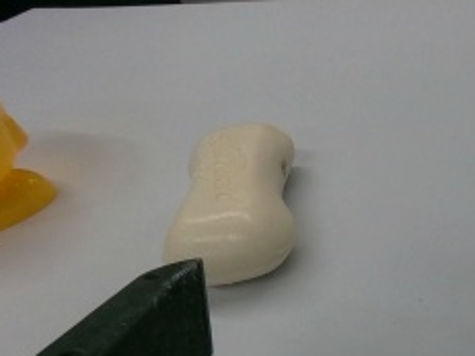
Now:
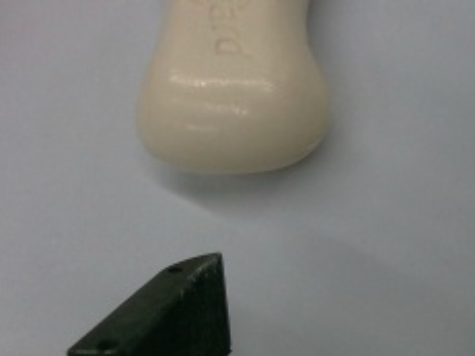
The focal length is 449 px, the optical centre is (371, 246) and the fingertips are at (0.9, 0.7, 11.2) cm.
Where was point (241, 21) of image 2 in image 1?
[234, 183]
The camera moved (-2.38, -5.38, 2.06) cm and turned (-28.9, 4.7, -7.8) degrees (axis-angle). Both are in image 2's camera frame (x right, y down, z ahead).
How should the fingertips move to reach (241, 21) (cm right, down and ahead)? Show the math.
Same point in image 1: (234, 183)
Lens distortion: small
Without the rotation = (234, 183) rotated by (28.9, -4.7, 7.8) degrees = (182, -127)
Shift in y = -127 - 21 = -148 px
Pixels from centre = -127 - 246 = -373 px
Depth = (focal length * move down - pixels from centre * move ahead) / shift = (449 * (-5.38) - (-373) * 2.06) / (-148) = (-2415.62 - (-768.38)) / (-148) = -1647.24 / (-148) = 11.1 cm
Right of the camera = (x - centre x) * depth / focal length = (241 - 371) * 11.1 / 449 = -3.2 cm
Down from the camera = (y - centre y) * depth / focal length = (21 - 246) * 11.1 / 449 = -5.6 cm
Offset = (right, down, depth) - fingertips = (-3.2, -5.6, 11.1) - (0.9, 0.7, 11.2) = (-4.1, -6.3, -0.1) cm
Would the fingertips close on that exact spot? no
